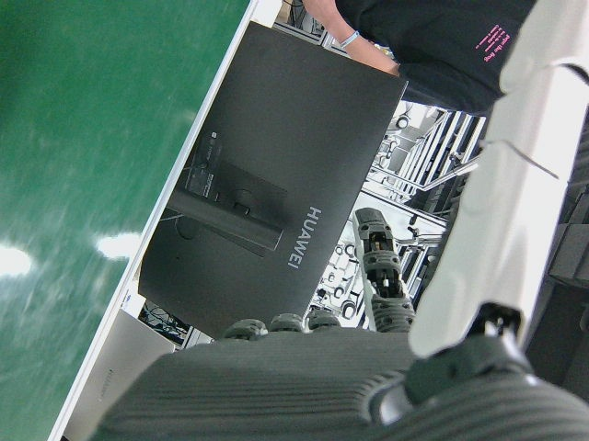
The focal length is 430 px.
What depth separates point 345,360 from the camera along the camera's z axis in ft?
0.286

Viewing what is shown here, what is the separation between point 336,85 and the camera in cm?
59.4

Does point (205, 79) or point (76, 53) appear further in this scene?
point (205, 79)

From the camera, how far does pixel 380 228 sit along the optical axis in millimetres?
205

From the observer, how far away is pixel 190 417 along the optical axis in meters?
0.073

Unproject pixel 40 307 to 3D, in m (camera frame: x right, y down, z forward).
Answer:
(-0.134, 0.044, 0.223)

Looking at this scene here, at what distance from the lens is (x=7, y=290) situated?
0.196m

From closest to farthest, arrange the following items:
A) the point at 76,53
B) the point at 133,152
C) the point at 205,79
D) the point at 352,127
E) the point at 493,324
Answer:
the point at 493,324 < the point at 76,53 < the point at 133,152 < the point at 205,79 < the point at 352,127

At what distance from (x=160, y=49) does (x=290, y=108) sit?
0.409m

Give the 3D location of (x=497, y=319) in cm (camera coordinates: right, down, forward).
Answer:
(3.3, 1.6, 7.0)

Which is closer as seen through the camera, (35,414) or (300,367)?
(300,367)

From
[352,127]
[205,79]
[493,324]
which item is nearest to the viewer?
[493,324]

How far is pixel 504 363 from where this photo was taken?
0.209 ft

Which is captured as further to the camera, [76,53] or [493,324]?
[76,53]

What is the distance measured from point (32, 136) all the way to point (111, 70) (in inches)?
1.97

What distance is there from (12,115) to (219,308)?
0.615 m

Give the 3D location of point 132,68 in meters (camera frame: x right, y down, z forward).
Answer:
(-0.081, -0.078, 0.212)

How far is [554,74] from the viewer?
0.075 meters

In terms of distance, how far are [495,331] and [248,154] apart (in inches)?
24.14

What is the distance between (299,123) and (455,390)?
585 millimetres

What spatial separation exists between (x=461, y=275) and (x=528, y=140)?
0.026 m

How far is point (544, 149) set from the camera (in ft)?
0.238

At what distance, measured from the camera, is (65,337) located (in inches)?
10.19
